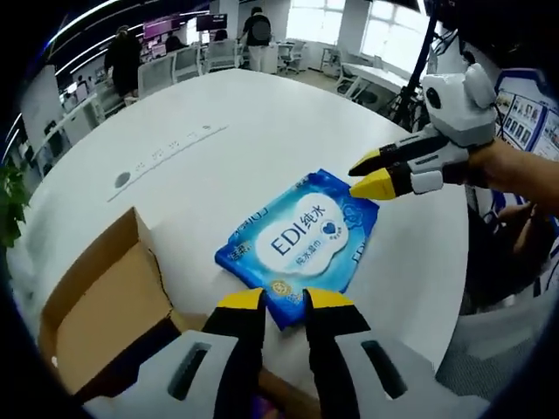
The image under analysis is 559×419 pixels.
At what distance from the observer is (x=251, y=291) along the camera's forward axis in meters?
0.099

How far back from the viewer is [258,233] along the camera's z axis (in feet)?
0.598

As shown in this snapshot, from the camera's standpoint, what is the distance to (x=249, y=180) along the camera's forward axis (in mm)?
268

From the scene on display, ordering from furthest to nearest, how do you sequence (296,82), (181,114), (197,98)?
1. (296,82)
2. (197,98)
3. (181,114)

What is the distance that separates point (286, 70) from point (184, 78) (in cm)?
279.7

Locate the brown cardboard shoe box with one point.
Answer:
(96, 305)

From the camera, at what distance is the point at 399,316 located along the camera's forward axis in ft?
0.539

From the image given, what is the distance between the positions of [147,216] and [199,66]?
258.0 cm

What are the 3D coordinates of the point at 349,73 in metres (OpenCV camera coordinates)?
(0.715, -1.506, 1.585)

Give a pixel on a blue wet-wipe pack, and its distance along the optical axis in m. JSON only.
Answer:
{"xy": [299, 241], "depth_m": 0.182}

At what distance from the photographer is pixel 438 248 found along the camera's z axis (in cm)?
22.4

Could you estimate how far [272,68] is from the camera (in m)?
2.989

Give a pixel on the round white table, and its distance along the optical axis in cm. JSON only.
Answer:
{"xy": [271, 131], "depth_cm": 35.6}

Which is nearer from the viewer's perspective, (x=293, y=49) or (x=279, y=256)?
(x=279, y=256)

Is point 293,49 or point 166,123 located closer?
point 166,123

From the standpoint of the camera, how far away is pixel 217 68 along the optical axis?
7.197 feet

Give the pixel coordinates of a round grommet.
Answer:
(121, 179)

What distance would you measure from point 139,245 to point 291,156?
0.271 metres

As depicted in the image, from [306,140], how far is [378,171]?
21.6 centimetres

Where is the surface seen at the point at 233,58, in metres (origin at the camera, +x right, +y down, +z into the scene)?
(-0.872, -2.478, 2.219)

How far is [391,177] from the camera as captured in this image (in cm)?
14.3
